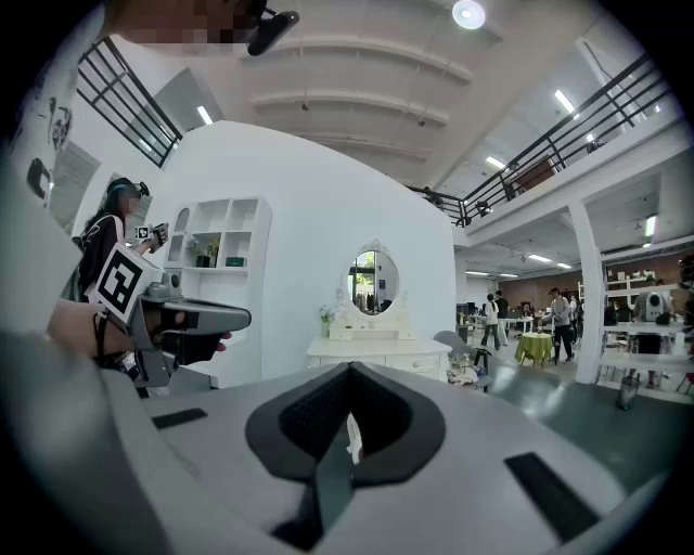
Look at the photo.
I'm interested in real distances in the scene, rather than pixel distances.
**Question:** Could you work out the distance between point (419,304) and point (474,302)?
**Answer:** 4.38 m.

**Question:** Point (419,304) is how far from the camera?
**Answer:** 1.42 m.

**Question:** From where this photo was taken, how far away is point (474,302)?
**Answer:** 4.32 m.

**Question:** What's the straight distance from point (478,363) over to point (221,246)?
**Answer:** 2.42 m.

**Question:** Depth of point (397,317) from the viewer?
**Answer:** 1.38 m.

**Question:** Is point (221,246) more remote from the camera than point (336,193)? Answer yes or no.
**Answer:** No.

**Question:** I want to know how far point (478,363) is from the camera.
**Answer:** 1.15 m.

